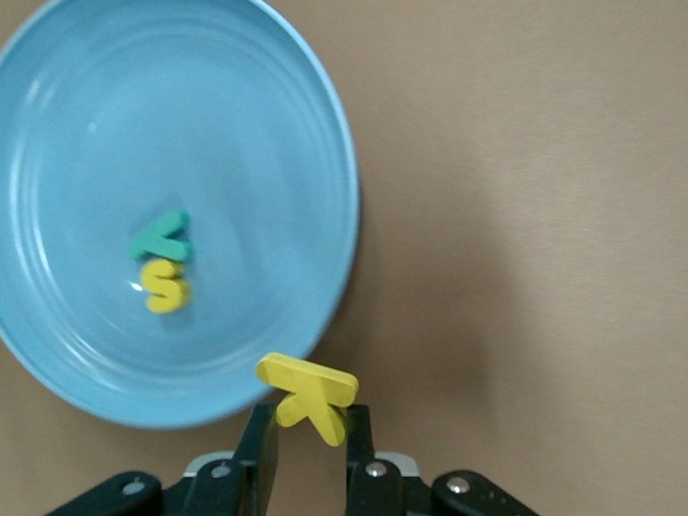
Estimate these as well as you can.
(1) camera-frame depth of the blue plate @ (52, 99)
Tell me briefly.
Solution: 23.1 cm, roughly.
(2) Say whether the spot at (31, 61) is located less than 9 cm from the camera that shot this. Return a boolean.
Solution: false
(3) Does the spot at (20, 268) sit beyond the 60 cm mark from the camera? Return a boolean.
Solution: false
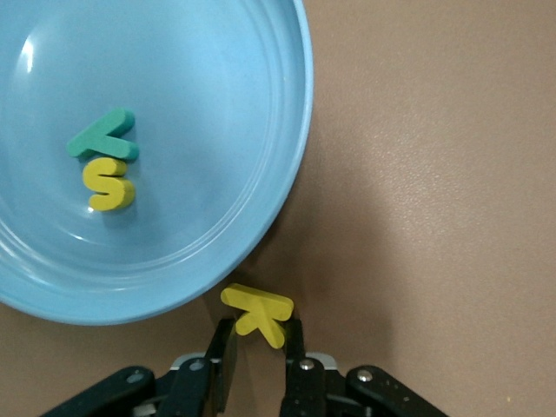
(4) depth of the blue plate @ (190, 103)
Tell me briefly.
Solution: 15.6 cm, roughly.
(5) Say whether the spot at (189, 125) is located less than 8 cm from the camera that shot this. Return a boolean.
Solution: false
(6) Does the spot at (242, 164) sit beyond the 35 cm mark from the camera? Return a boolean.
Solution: false
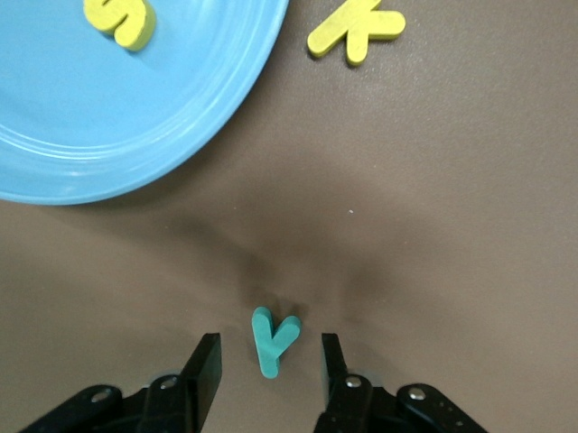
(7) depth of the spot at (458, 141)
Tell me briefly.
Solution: 14.4 cm, roughly.
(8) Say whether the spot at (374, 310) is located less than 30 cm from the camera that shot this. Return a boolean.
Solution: true
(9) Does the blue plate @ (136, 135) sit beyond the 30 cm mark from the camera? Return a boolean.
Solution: false
